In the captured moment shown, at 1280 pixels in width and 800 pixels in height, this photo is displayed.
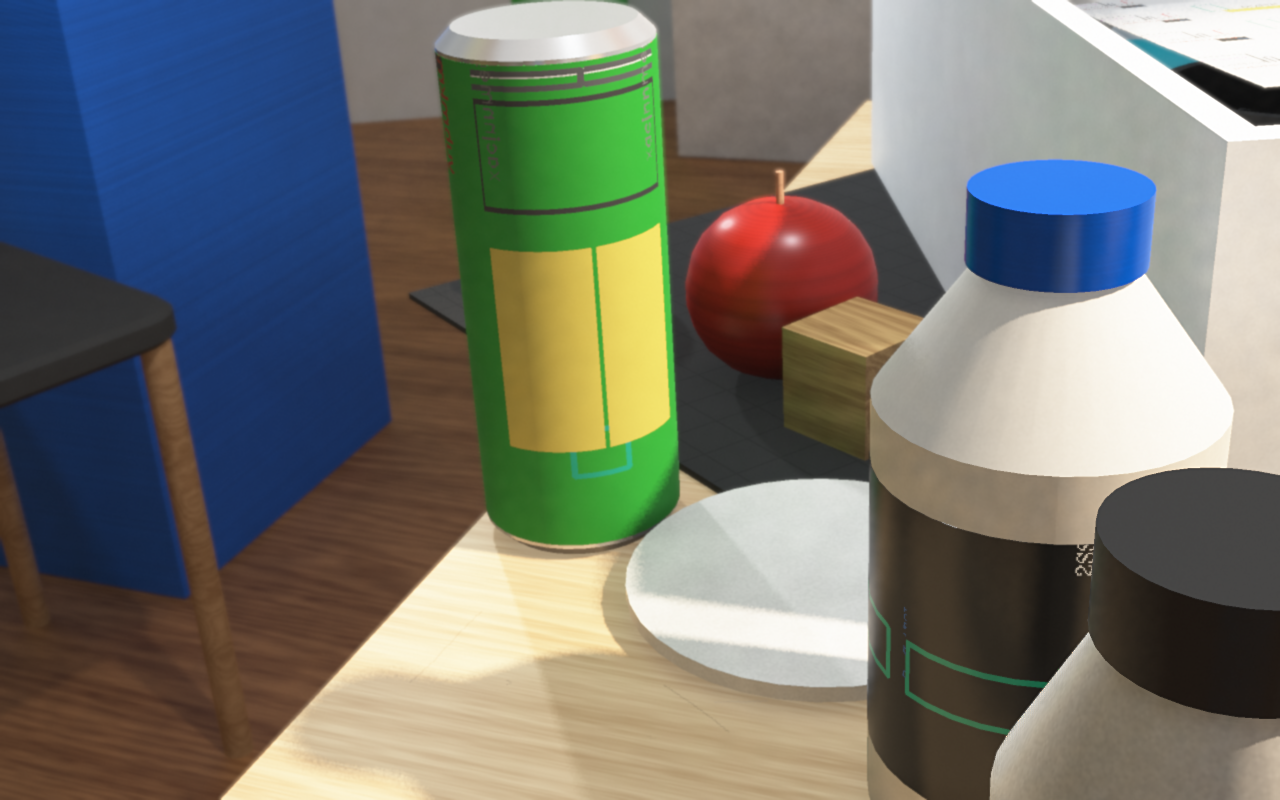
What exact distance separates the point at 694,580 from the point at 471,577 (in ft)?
0.196

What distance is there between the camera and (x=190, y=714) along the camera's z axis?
1535 millimetres

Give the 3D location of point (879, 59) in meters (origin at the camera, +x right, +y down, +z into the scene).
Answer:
(0.103, -0.146, 0.654)

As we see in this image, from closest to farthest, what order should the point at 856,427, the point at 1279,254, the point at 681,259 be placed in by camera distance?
the point at 1279,254
the point at 856,427
the point at 681,259

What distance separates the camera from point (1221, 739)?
0.157m

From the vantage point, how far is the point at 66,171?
1528 mm

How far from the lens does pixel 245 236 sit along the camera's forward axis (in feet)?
5.786

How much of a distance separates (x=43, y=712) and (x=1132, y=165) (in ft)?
4.795

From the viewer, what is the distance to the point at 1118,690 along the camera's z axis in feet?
0.539

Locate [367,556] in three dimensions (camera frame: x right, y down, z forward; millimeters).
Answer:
(-322, 185, 1799)

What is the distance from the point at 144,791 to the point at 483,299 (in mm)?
1206

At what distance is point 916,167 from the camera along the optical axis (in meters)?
0.584

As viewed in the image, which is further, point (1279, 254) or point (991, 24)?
point (991, 24)

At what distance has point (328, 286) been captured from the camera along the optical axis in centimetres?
194.0

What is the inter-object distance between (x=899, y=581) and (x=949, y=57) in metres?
0.294

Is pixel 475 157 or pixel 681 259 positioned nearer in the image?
pixel 475 157

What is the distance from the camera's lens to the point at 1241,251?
0.289m

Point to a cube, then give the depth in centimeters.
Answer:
[839,370], 42.7 centimeters
